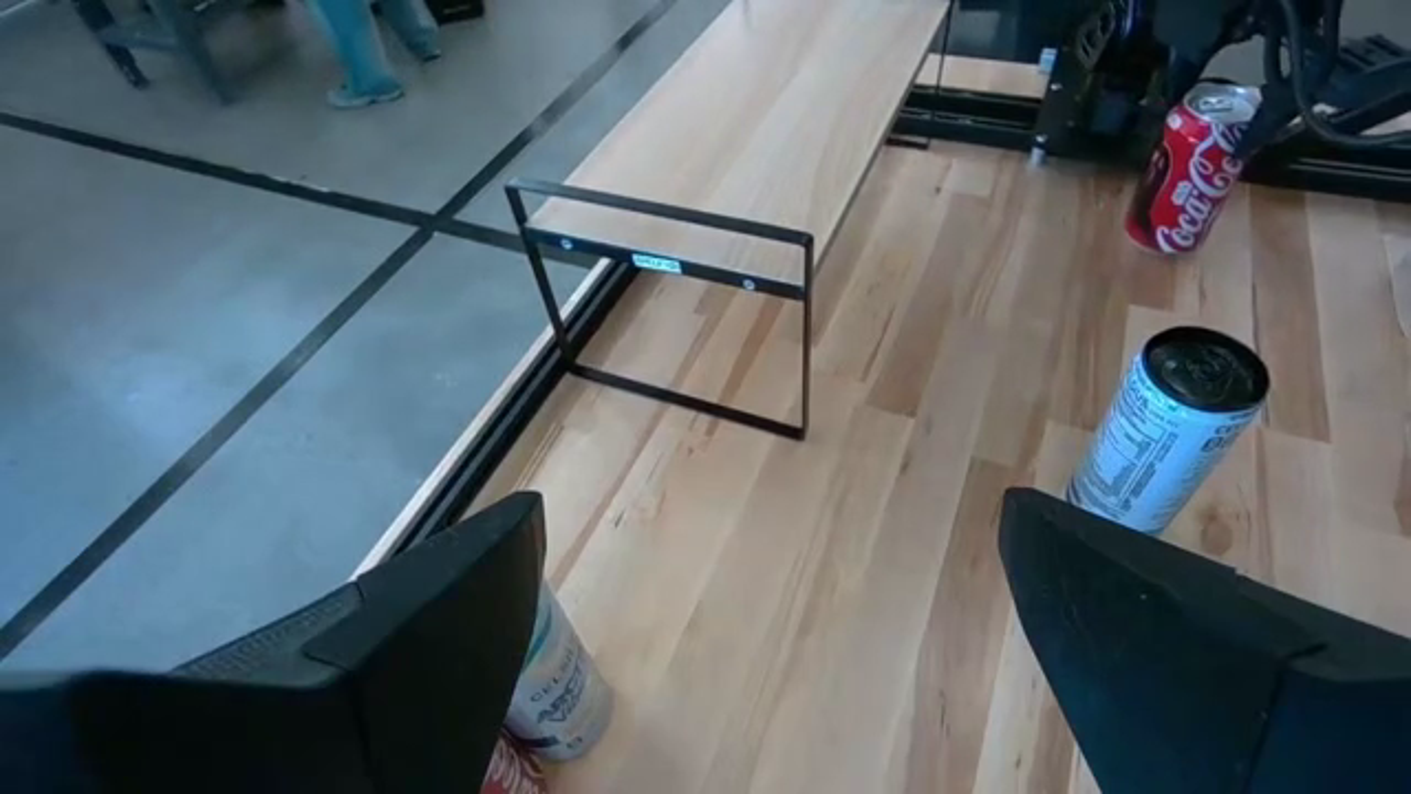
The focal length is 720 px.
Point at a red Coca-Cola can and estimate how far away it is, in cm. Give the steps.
Position in the image: (1193, 168)
Opposite edges: (1156, 150), (1233, 182)
Apparent span = √((1233 - 1156)² + (182 - 150)²) = 83 px
Real span ≈ 6.2 cm
Distance = focal length · real span / apparent span = 720 · 6.2 / 83 = 53.8 cm
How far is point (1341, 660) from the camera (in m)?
0.06
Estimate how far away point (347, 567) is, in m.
1.44
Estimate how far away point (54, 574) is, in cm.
149.0
